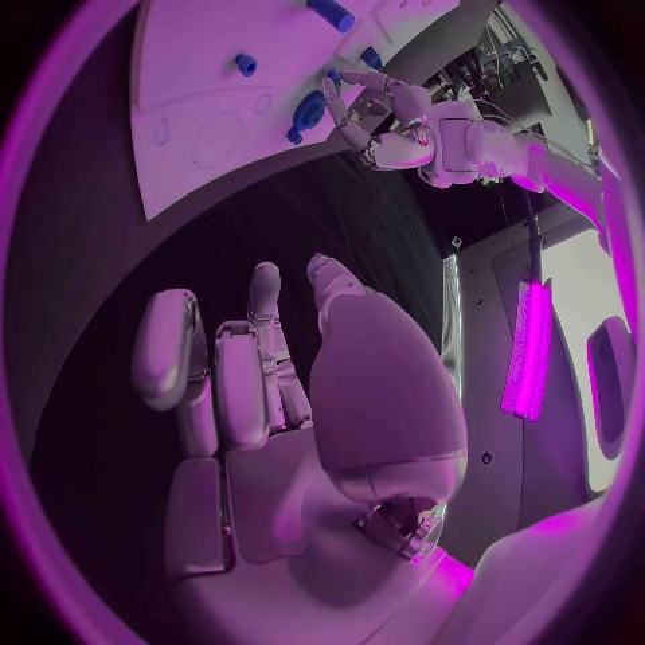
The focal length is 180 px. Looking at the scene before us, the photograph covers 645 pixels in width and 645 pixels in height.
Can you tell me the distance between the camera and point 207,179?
186 millimetres

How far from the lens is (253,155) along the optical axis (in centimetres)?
22.9

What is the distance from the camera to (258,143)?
21.5 centimetres

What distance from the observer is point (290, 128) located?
24.1 cm

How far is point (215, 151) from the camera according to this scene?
0.161 meters

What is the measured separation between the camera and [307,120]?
0.230 m

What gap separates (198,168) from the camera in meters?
0.158
